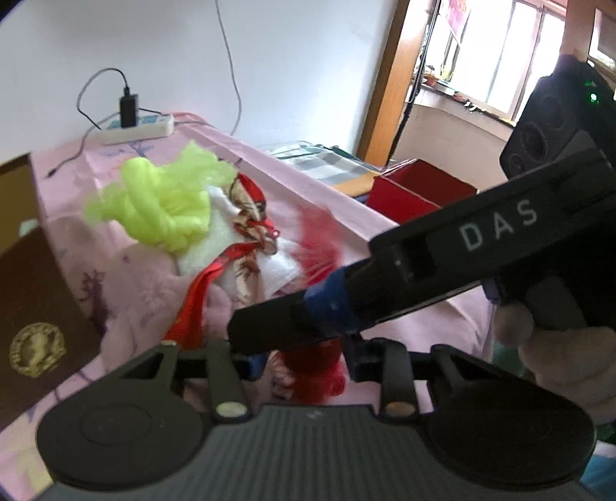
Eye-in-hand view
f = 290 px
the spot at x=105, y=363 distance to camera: 5.2 inches.
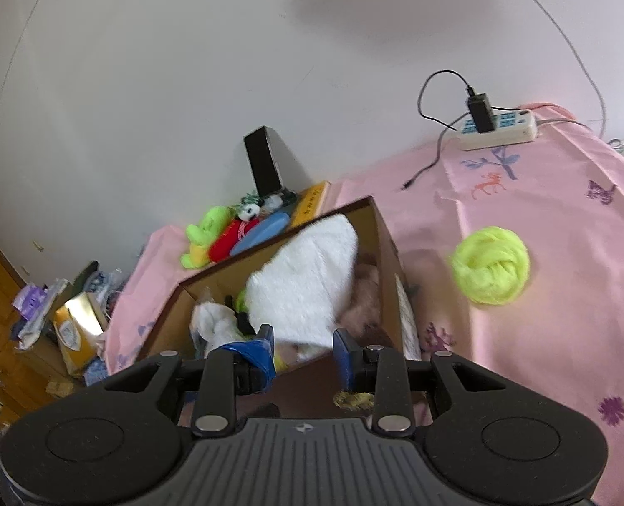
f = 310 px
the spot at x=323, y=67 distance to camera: 21.9 inches.
